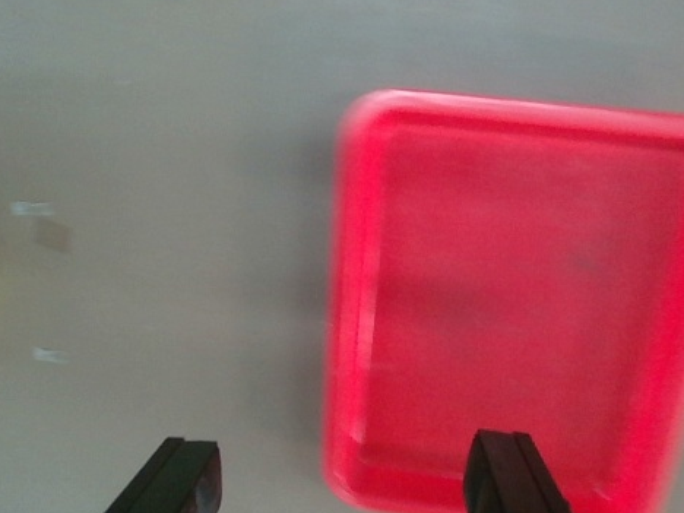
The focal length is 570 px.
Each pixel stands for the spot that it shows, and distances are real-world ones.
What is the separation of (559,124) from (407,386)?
23.0 centimetres

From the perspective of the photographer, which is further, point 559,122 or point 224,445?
point 224,445

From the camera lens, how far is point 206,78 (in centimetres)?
41.3

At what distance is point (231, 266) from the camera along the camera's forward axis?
1.484ft

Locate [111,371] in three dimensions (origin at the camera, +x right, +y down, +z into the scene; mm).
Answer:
(-199, 101, 504)

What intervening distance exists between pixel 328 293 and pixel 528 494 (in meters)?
0.31

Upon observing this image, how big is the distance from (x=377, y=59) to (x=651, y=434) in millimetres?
346

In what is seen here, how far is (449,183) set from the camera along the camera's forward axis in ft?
1.31

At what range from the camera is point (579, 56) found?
0.36m

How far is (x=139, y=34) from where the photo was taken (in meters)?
0.41

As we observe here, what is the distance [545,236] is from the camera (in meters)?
0.40

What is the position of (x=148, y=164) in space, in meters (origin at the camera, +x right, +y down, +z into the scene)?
(-0.146, -0.070, 0.440)

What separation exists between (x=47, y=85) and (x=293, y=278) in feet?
0.76

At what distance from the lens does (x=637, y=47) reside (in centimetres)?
35.3

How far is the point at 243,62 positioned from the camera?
0.40 metres

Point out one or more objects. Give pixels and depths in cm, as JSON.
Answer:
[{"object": "red tray", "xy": [366, 294], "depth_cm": 43.3}]

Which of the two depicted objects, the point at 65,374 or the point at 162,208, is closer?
the point at 162,208

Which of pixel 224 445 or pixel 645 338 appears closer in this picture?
pixel 645 338
